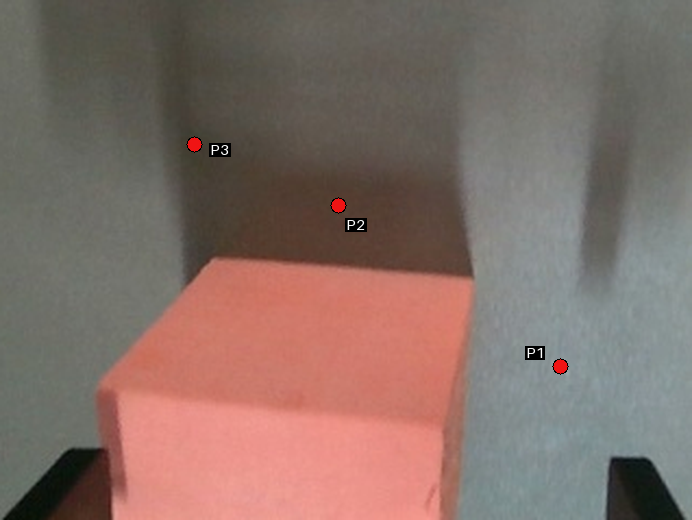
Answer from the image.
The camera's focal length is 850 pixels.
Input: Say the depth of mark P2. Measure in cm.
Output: 19.2 cm
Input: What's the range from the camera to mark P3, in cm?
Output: 19.4 cm
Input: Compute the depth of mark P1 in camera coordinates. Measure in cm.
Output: 19.7 cm
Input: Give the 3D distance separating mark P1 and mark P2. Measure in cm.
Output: 6.4 cm
